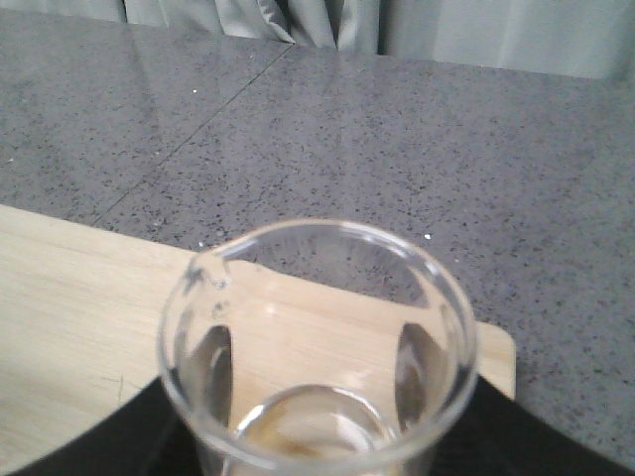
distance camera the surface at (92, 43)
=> 0.488 metres.
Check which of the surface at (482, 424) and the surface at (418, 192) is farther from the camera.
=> The surface at (418, 192).
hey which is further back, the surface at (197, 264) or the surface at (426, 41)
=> The surface at (426, 41).
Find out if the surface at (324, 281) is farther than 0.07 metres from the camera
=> Yes.
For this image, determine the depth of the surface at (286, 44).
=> 0.487 metres.
